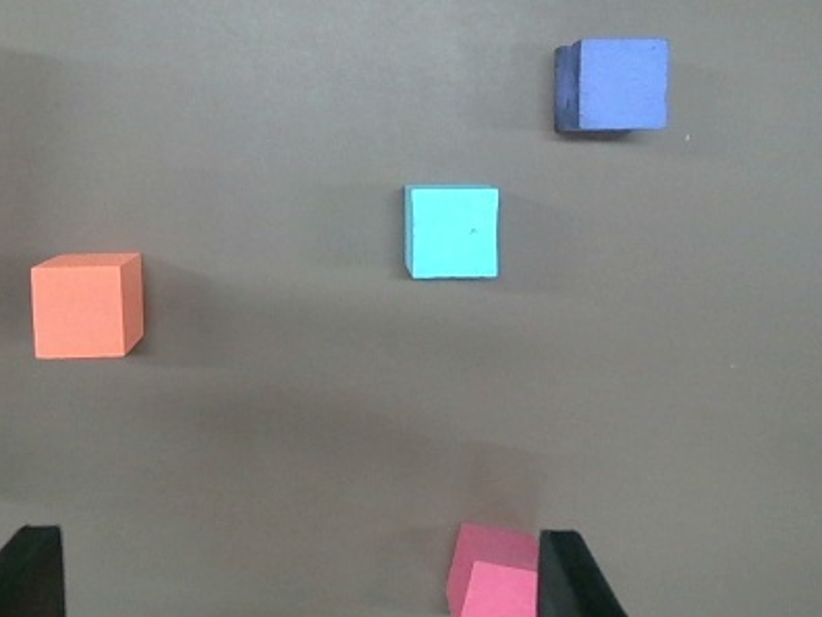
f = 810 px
**I need to center on the red block at pixel <495, 568>. Shift left or right?**
Right

**What vertical jog, in the gripper's own frame, puts the fingertips in line with the red block at pixel <495, 568>?**
Down: 202 mm

**distance from camera to the red block at pixel <495, 568>?**
567 mm

